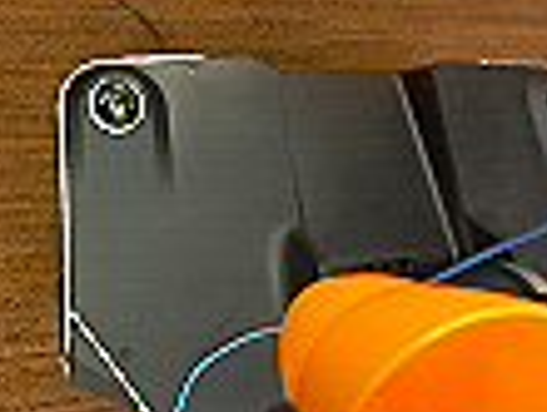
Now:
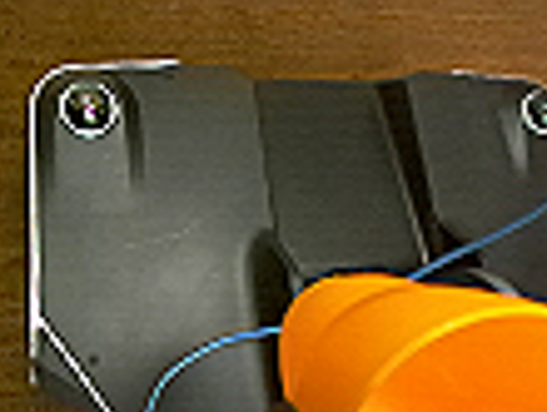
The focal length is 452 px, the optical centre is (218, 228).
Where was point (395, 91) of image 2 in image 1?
[420, 80]
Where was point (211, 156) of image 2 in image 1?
[238, 151]
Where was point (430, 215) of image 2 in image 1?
[459, 212]
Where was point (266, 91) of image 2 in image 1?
[291, 84]
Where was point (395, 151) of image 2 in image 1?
[421, 143]
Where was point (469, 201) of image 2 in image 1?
[498, 193]
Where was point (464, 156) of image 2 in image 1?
[493, 147]
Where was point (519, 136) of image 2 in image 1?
out of view
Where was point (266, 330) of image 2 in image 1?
hidden
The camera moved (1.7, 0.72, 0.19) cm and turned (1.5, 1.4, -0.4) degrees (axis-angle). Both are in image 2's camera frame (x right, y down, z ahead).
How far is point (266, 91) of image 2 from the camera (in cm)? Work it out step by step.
In image 1: (291, 84)
Lens distortion: small
Corrected for the turn = (291, 84) rotated by (-1.5, -1.4, 0.4) degrees = (280, 98)
Disparity in x = 280 - 266 = 14 px
Pixels from centre = 280 - 218 = 62 px
Depth = (focal length * move right - pixels from centre * move ahead) / disparity = (452 * 1.7 - 62 * 0.19) / 14 = (768.4 - 11.78) / 14 = 756.62 / 14 = 54.0 cm
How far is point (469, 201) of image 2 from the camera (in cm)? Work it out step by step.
In image 1: (498, 193)
Lens distortion: small
Corrected for the turn = (498, 193) rotated by (-1.5, -1.4, 0.4) degrees = (483, 207)
Disparity in x = 483 - 469 = 14 px
Pixels from centre = 483 - 218 = 265 px
Depth = (focal length * move right - pixels from centre * move ahead) / disparity = (452 * 1.7 - 265 * 0.19) / 14 = (768.4 - 50.35) / 14 = 718.05 / 14 = 51.3 cm
